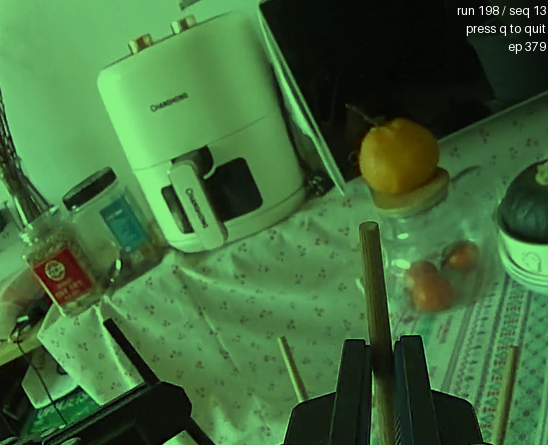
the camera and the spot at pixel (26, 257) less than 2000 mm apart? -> Yep
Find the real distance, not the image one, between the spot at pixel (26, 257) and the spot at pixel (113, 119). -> About 251 mm
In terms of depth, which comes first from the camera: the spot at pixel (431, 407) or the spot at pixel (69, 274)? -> The spot at pixel (431, 407)
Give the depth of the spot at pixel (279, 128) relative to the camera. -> About 727 mm
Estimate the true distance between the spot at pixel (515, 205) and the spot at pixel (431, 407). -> About 425 mm
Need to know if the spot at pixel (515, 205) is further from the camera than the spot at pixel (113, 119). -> Nope
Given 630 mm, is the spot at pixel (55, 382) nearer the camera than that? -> Nope
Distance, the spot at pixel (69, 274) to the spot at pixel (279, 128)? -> About 382 mm
